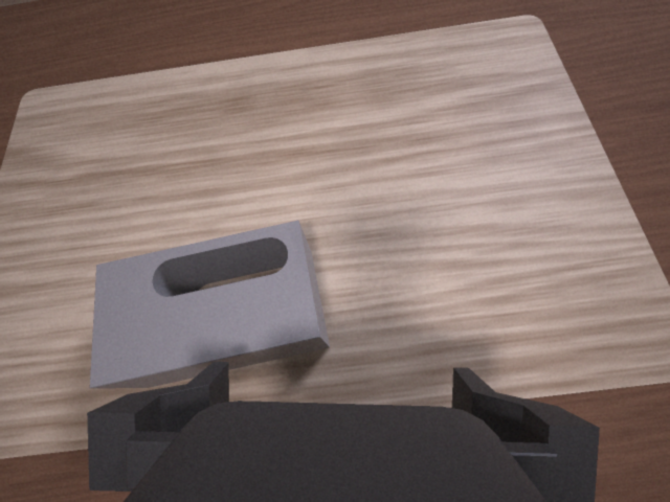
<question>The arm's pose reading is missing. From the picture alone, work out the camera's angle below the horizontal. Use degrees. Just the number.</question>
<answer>68</answer>
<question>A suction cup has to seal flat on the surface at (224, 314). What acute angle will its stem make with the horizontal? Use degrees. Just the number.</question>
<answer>90</answer>
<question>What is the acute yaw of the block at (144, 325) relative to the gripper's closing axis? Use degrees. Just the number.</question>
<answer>13</answer>
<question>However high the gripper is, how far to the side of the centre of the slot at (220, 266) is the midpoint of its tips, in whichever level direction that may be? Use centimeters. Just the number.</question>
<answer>10.0</answer>
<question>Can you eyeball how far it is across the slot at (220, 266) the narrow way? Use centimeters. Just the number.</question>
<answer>2.5</answer>
